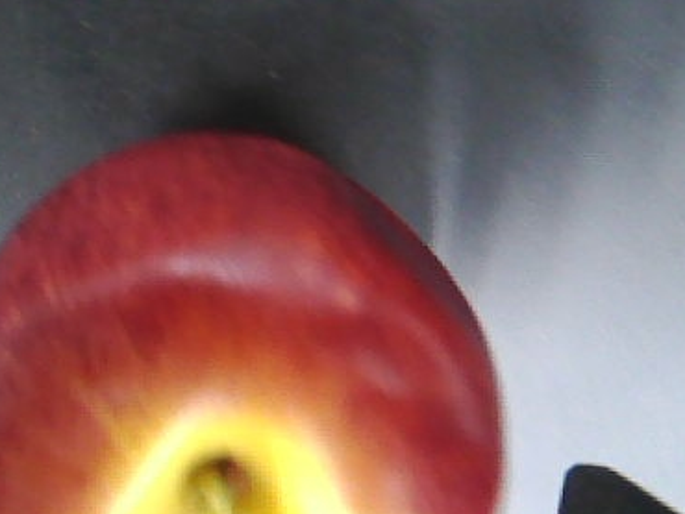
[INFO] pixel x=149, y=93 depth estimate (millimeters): 167
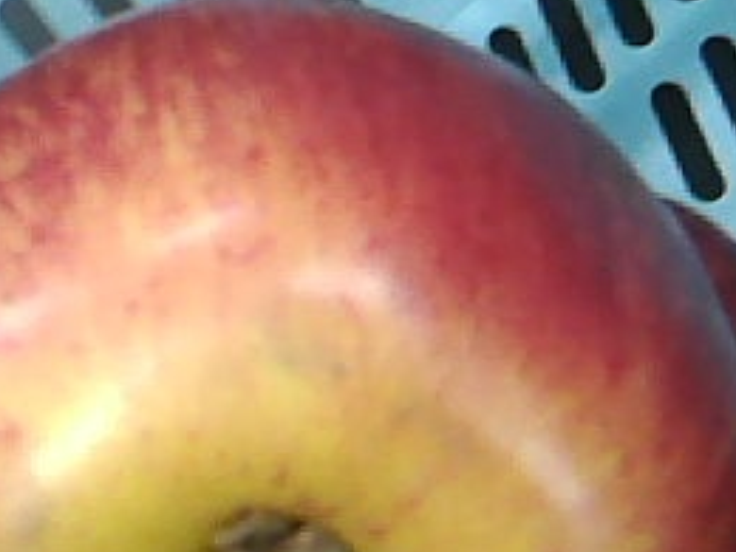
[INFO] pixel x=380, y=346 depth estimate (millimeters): 90
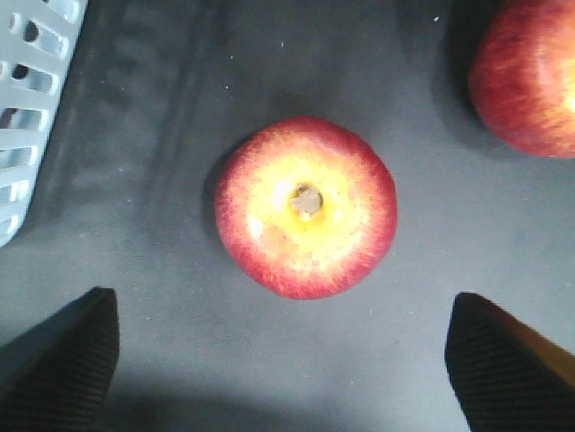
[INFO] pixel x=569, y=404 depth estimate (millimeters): 76
